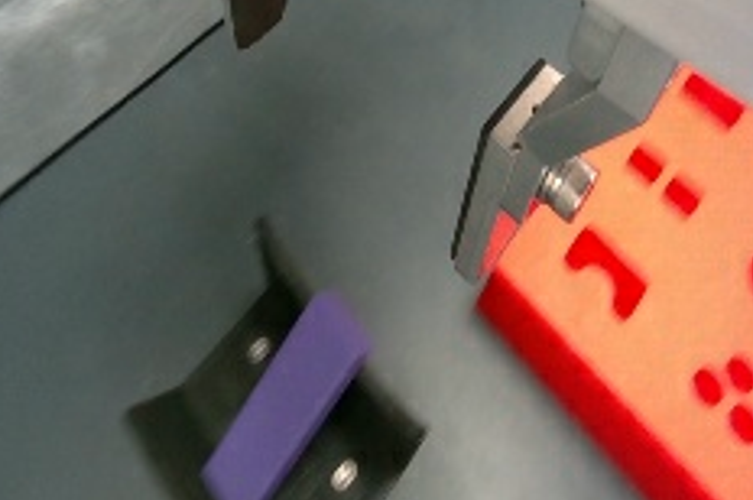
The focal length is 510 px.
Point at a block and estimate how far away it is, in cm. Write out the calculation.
Position in the image: (326, 349)
Opposite edges: (253, 392), (312, 432)
Apparent size = sqrt((312 - 253)^2 + (432 - 392)^2) = 71 px
Real size ≈ 3.6 cm
Distance from the camera = focal length * real size / apparent size = 510 * 3.6 / 71 = 25.9 cm
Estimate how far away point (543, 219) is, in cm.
30.2
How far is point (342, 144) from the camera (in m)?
0.38
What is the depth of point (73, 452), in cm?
30.0
